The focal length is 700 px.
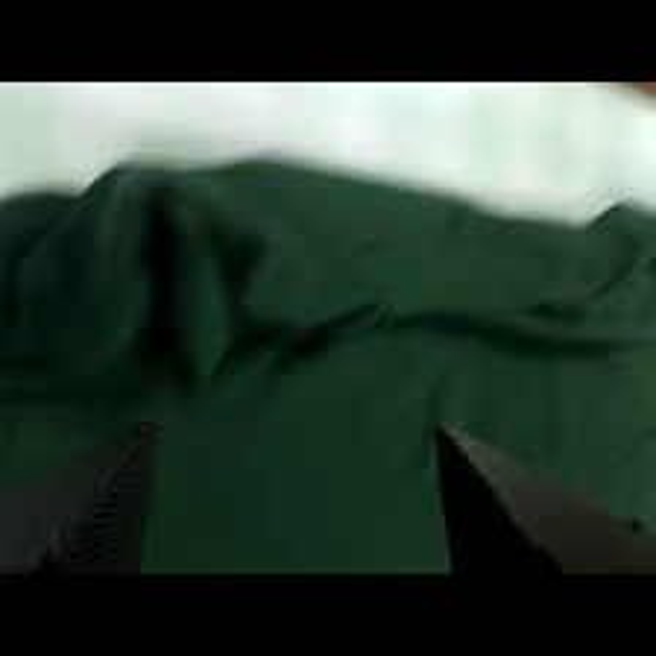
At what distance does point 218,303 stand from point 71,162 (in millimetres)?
91

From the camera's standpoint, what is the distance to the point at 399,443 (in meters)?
0.407

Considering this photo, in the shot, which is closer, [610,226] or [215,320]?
[215,320]

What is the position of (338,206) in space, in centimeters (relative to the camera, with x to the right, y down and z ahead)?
(1.8, -7.6, 40.2)

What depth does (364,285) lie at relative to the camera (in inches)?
15.91

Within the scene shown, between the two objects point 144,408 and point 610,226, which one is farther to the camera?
point 610,226

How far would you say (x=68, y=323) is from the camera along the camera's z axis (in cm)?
29.9

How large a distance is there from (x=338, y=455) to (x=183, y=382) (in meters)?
0.099

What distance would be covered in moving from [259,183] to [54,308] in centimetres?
13.0

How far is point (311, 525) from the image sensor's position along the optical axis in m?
0.367

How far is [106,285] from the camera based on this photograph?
1.000 feet

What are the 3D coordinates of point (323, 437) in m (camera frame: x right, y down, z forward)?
(0.010, 0.053, 0.378)

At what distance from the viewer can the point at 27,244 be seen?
0.304 metres

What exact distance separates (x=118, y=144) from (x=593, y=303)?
0.375 metres

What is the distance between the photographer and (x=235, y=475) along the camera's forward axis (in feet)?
1.133

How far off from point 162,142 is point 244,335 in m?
0.102

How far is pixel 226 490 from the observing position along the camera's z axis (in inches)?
13.45

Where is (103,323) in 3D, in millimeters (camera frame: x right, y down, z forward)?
(-87, -7, 304)

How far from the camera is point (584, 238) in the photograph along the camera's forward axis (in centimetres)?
53.4

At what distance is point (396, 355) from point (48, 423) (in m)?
0.208

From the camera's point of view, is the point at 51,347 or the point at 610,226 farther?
the point at 610,226
